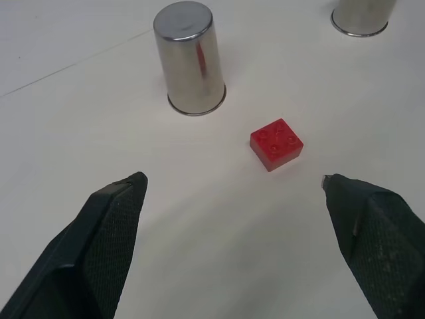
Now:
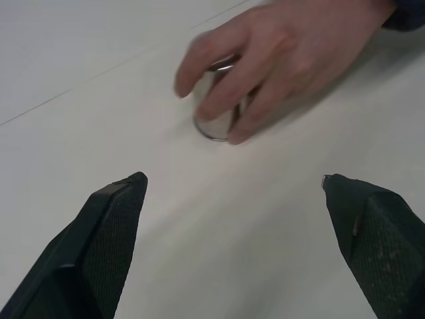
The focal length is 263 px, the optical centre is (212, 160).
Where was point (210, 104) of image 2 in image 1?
moved
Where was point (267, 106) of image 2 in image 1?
moved
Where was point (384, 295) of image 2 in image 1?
on the gripper
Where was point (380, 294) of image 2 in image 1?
on the gripper
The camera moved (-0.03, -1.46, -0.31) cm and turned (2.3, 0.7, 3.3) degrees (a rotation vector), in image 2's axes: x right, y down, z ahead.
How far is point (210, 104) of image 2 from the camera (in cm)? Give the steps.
In image 1: it moved, so can't triangulate
Depth ≈ 19.9 cm
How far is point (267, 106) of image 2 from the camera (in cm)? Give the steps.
In image 1: it moved, so can't triangulate
Depth ≈ 20.1 cm
